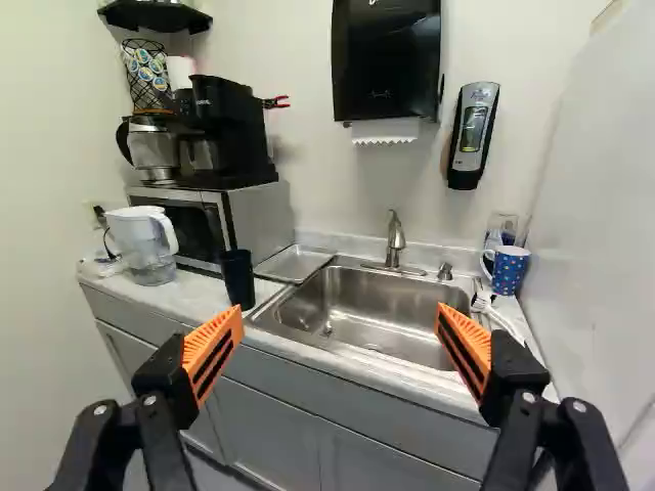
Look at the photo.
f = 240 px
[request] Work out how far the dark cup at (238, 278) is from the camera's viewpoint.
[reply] 689 mm
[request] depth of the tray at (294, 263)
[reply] 964 mm
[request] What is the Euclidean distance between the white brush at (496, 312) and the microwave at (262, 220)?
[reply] 815 mm
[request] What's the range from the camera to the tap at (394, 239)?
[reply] 890 mm
